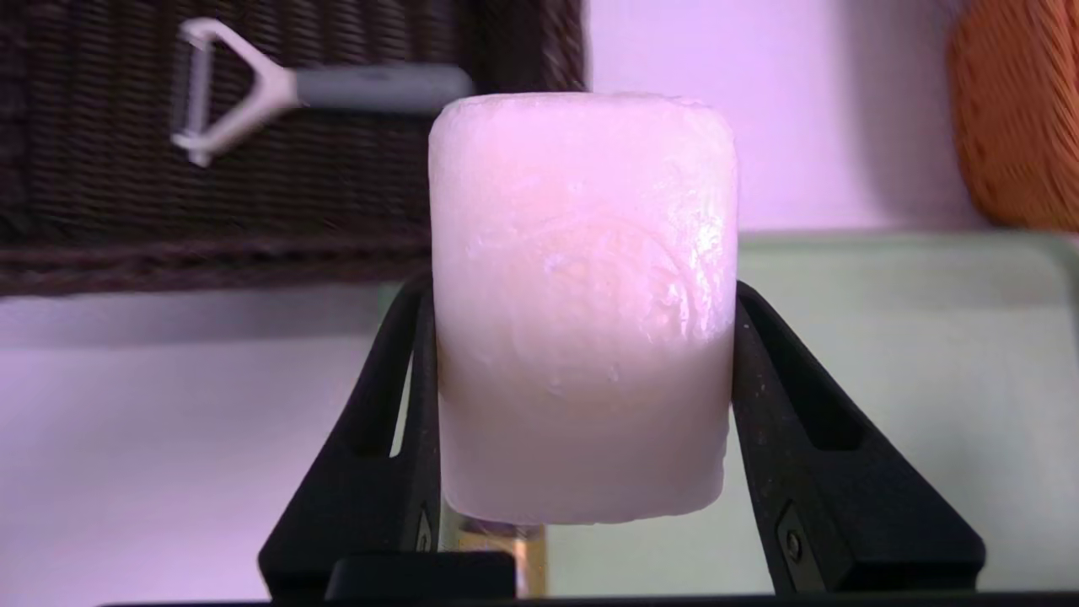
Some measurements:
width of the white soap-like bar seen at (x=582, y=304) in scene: 6 cm
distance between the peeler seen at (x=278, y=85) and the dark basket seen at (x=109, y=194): 10 cm
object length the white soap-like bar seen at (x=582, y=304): 9 cm
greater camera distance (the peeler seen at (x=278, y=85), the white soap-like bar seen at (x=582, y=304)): the peeler
